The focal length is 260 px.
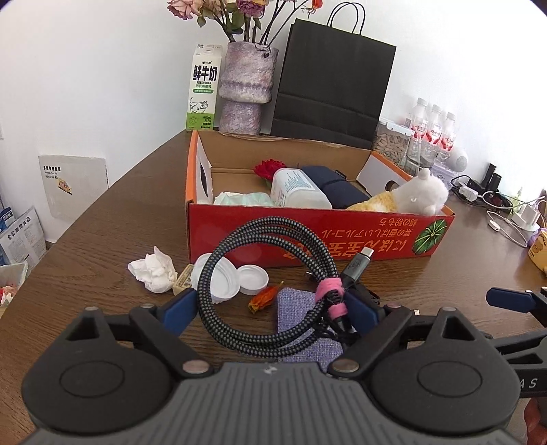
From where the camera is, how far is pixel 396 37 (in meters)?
0.50

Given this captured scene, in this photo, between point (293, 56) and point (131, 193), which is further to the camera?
point (293, 56)

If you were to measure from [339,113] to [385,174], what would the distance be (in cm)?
23.5

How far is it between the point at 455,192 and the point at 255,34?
0.69 meters

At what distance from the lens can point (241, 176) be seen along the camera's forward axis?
0.40m

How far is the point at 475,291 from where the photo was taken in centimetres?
26.6

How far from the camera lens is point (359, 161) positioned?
0.46 meters

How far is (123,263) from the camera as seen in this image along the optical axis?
21.4 cm

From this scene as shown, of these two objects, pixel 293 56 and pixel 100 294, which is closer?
pixel 100 294

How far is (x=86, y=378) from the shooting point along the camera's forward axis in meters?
0.04

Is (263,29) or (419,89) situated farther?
(419,89)

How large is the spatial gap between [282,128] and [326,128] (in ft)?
0.35

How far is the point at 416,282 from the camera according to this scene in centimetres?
26.6

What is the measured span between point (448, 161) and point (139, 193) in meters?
0.84

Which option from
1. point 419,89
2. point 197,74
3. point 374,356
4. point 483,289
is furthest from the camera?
point 419,89

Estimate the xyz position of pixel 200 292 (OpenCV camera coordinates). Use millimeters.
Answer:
(-40, 36, 136)

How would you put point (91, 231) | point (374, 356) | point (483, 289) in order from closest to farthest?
point (374, 356) → point (91, 231) → point (483, 289)

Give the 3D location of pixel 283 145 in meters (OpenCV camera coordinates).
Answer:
(0.020, -0.137, 0.406)

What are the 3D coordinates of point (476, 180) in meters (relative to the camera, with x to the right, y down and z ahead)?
(0.772, -0.183, 0.721)

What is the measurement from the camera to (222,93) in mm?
543

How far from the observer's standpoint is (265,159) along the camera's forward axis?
0.41 metres

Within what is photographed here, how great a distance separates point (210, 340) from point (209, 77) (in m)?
0.59

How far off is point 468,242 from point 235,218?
1.455 feet
